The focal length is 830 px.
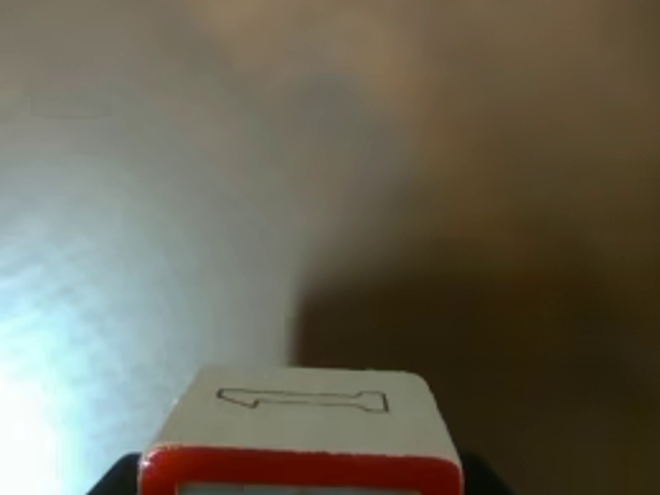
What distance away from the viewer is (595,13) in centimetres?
12.3

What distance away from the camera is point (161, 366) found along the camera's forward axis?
12.9cm

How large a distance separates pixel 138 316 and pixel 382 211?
0.135ft

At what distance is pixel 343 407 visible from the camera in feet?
0.297

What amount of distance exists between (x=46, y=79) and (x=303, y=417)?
0.234ft

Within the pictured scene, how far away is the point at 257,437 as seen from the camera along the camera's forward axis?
3.08 inches

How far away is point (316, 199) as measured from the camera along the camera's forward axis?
0.126m

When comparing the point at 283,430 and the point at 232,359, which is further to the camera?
the point at 232,359

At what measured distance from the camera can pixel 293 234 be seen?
0.415ft

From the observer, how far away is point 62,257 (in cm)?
12.7

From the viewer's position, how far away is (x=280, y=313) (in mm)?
128

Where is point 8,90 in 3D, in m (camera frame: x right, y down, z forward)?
(-0.050, -0.025, 0.125)

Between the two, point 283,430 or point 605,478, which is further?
point 605,478

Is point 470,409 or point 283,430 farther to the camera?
point 470,409

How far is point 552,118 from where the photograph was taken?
0.125 m

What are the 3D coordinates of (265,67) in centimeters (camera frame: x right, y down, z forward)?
(-1.0, -2.8, 12.4)

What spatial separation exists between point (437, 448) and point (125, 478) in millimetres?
32

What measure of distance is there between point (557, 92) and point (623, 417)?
0.050 m

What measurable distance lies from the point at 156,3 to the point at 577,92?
65 millimetres

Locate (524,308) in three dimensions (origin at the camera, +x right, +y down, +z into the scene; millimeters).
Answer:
(29, 9, 127)

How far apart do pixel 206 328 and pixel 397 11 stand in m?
0.057
